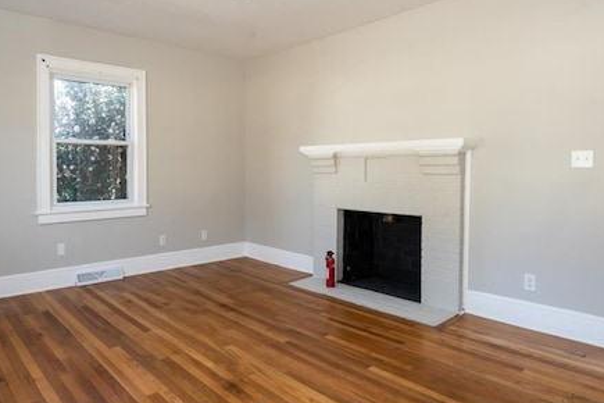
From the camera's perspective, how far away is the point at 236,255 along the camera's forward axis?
5426mm

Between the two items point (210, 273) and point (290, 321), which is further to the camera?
point (210, 273)

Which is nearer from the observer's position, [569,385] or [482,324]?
[569,385]

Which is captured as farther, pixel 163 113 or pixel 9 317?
pixel 163 113

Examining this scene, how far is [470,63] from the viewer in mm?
3463

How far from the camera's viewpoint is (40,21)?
3570mm

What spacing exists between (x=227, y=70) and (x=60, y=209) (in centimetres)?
270

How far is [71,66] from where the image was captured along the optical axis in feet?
12.5

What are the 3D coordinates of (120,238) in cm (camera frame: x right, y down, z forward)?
(-202, 40, 430)

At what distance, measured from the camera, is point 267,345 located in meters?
2.80

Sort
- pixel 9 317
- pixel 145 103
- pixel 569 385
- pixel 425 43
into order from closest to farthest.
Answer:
pixel 569 385 < pixel 9 317 < pixel 425 43 < pixel 145 103

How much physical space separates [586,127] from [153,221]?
13.3ft

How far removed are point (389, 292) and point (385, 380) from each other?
165 cm

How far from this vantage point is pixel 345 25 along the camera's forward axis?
4.11 m

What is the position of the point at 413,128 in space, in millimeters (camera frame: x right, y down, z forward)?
(994, -680, 3845)

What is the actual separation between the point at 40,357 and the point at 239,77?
4047 mm

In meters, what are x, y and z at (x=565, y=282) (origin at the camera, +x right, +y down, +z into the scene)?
(1.82, 0.56, 3.14)

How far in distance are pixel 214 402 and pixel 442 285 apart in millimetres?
2227

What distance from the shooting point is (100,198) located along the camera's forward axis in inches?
165

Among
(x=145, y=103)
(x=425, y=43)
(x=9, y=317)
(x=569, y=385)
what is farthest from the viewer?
(x=145, y=103)

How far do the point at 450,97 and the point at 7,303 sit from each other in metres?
4.26

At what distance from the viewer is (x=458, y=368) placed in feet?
8.55

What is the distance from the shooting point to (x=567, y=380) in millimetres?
2541
